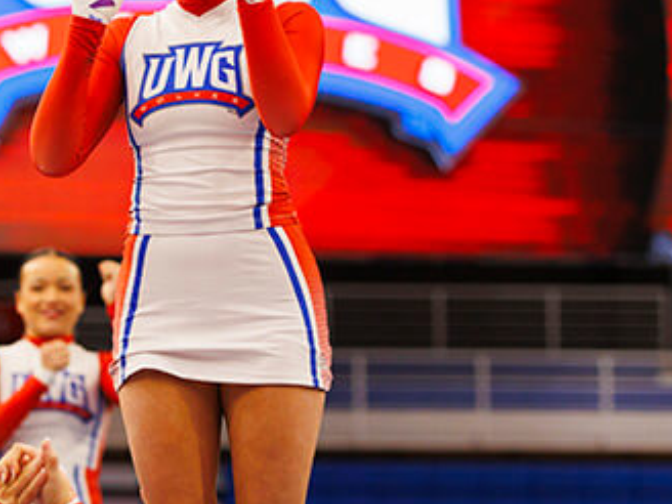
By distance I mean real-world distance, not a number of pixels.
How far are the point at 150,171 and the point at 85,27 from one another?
0.99 ft

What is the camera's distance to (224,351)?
6.78 meters

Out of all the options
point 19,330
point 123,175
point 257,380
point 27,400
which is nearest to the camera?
point 257,380

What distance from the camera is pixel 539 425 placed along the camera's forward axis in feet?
85.6

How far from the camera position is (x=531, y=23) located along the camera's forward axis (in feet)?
75.4

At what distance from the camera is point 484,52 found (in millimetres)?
22809

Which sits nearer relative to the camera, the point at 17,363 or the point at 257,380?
the point at 257,380

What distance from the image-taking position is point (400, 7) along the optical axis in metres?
22.7

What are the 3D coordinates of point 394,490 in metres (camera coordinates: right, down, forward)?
(0.40, 1.65, 25.63)

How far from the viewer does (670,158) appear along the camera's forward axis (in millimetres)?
22939

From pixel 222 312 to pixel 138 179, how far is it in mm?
444

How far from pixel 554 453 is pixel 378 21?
4537 mm

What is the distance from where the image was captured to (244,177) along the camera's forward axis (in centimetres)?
693

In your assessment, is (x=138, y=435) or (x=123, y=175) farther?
(x=123, y=175)

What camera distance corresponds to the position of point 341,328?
3033 centimetres

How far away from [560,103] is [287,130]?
16085 mm

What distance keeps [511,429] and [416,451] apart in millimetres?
700

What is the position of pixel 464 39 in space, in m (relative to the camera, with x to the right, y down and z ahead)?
(0.78, -1.30, 22.79)

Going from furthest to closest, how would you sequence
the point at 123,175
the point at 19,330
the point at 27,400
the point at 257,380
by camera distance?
the point at 19,330, the point at 123,175, the point at 27,400, the point at 257,380

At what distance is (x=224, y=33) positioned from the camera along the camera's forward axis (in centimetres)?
697

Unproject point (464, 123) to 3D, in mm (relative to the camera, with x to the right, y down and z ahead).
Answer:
(775, -776, 22519)

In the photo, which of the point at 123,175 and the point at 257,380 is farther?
the point at 123,175

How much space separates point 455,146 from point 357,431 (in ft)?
13.0
